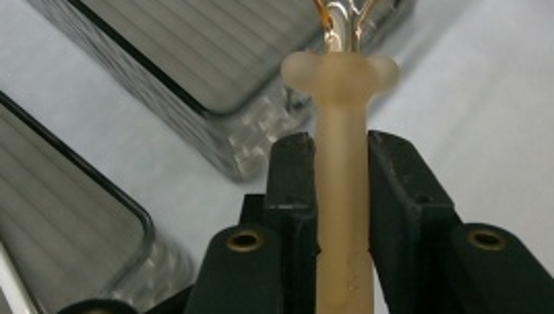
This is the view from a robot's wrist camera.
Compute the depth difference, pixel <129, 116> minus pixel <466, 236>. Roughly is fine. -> around 17 centimeters
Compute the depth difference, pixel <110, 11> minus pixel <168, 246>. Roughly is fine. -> around 5 centimeters
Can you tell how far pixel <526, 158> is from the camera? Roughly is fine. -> around 22 centimeters
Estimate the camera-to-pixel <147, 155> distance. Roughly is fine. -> around 23 centimeters
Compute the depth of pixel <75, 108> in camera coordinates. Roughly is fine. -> around 24 centimeters
